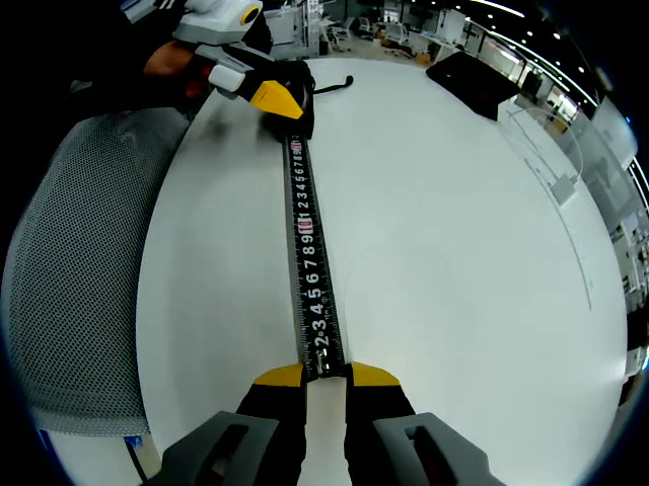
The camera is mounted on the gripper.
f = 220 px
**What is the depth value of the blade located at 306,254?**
5.7 inches.

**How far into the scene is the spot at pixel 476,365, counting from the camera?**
4.8 inches.

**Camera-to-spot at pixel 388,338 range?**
5.2 inches.

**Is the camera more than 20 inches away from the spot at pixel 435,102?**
No.

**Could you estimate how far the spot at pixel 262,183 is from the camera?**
7.3 inches.

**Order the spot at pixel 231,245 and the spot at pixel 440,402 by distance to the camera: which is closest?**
The spot at pixel 440,402.

